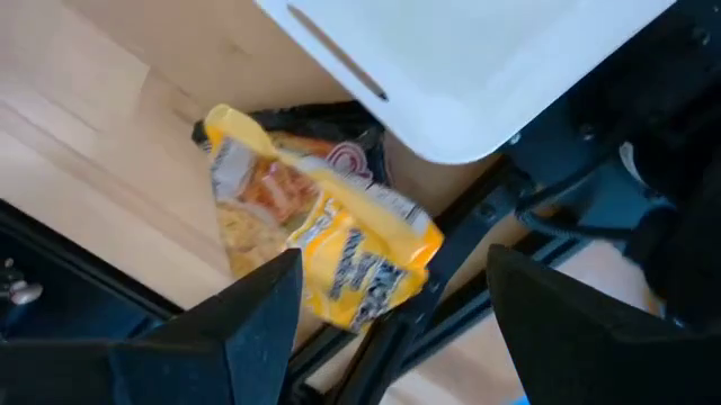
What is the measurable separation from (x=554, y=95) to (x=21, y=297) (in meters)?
0.46

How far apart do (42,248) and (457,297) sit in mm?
362

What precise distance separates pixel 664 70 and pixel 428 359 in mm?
249

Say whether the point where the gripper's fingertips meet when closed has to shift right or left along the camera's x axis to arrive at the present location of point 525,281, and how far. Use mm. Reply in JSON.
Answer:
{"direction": "right", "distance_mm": 27}

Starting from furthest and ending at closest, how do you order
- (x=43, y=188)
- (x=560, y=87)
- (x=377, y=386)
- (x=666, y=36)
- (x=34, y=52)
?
(x=43, y=188) → (x=34, y=52) → (x=377, y=386) → (x=666, y=36) → (x=560, y=87)

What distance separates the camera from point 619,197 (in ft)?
0.65

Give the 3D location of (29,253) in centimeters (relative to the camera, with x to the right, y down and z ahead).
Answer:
(-30.1, 4.6, 33.1)

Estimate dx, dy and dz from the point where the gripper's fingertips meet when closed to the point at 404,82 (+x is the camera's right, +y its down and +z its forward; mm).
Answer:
(8, -67, 38)

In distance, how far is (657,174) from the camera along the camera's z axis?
0.17 metres

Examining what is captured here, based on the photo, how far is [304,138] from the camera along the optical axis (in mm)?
203

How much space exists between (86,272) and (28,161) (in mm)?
107

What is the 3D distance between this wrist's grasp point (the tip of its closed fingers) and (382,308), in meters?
0.09

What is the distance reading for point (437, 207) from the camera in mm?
241

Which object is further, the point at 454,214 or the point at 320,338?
the point at 320,338

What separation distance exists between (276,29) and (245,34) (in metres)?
0.02

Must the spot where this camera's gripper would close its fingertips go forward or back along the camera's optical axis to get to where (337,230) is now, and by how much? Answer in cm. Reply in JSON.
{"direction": "forward", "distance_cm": 5.9}

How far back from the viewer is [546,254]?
0.752ft

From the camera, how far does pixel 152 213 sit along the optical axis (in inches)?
11.58

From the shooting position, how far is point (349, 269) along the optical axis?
0.18m

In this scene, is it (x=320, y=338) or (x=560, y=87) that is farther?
(x=320, y=338)

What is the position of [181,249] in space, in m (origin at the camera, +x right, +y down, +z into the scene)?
(-0.149, 0.039, 0.307)

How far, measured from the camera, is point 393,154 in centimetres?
23.1

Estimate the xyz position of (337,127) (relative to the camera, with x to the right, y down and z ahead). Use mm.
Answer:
(-13, -43, 210)

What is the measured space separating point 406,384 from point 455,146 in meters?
0.25

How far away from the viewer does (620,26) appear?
12.2cm

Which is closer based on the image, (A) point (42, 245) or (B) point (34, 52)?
(B) point (34, 52)

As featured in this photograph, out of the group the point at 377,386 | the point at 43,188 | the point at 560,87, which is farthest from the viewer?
the point at 43,188
